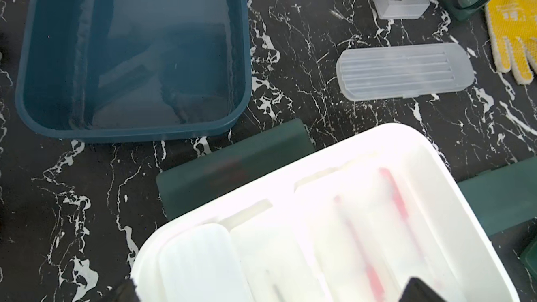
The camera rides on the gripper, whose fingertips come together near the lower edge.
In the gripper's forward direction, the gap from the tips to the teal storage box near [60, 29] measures 31.2 cm.
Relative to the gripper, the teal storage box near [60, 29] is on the left.
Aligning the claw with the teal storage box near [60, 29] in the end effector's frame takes 27.3 cm left and 4.7 cm up.
